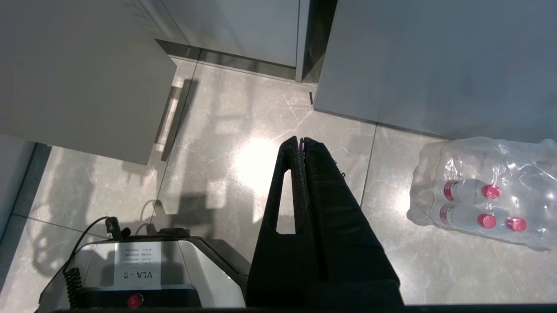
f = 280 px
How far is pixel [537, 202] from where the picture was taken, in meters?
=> Around 0.556 m.
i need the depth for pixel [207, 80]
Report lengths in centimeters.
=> Around 76.6 cm.
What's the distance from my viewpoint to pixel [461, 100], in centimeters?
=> Around 49.6 cm.
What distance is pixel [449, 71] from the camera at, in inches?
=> Around 16.7 in.
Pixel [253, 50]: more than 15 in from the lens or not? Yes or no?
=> Yes.
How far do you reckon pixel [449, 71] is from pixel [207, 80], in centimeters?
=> Around 57.8 cm.
